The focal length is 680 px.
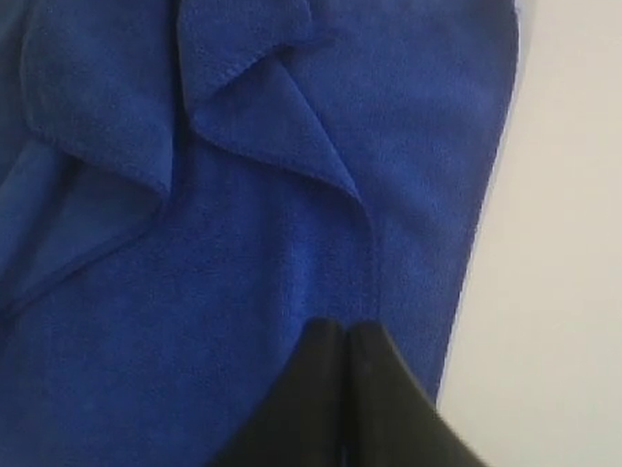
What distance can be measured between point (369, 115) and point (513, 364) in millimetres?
132

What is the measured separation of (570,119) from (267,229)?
0.152 meters

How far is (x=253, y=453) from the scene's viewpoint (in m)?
0.078

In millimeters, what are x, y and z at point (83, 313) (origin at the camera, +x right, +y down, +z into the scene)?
(-106, 37, 326)

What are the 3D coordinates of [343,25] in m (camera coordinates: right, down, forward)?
(0.016, -0.105, 0.337)

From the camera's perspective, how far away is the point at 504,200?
31.0 cm

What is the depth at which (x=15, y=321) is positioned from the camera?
1.083ft

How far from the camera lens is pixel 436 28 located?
0.330 meters

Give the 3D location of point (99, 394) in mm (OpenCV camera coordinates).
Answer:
(-95, 72, 317)

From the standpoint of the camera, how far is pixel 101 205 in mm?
333

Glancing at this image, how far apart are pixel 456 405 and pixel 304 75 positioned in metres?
0.171

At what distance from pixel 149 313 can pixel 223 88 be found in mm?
113

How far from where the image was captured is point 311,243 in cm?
31.6

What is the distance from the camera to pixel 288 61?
1.105 ft

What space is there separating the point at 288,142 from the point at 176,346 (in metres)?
0.108

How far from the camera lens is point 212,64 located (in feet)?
1.067

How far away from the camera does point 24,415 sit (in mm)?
320

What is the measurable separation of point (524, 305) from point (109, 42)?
23.4cm
